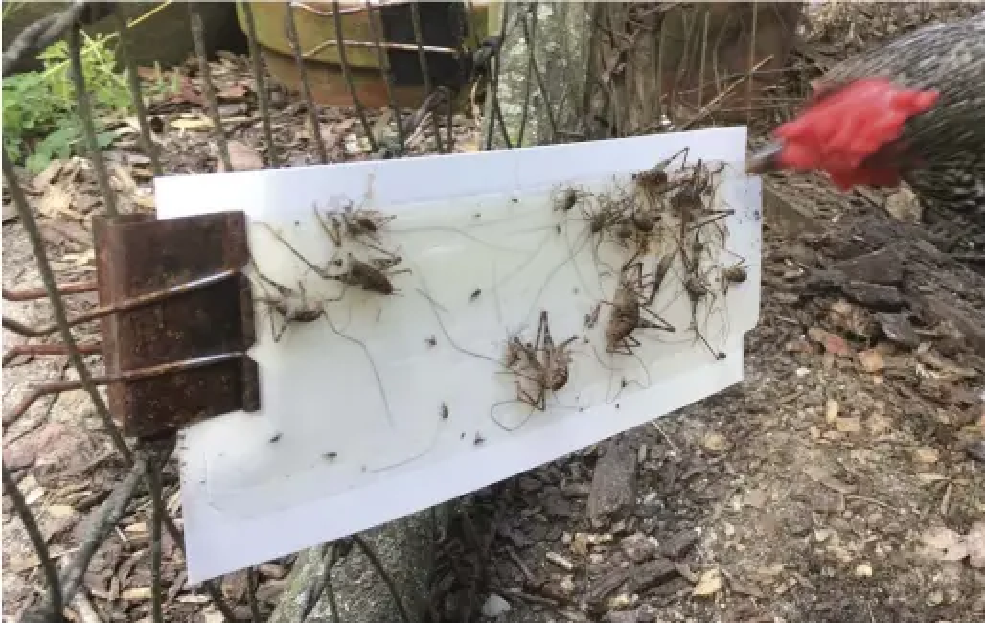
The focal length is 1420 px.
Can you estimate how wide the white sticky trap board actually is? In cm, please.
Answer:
9.8 centimeters
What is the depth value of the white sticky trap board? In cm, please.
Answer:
40.7 centimeters
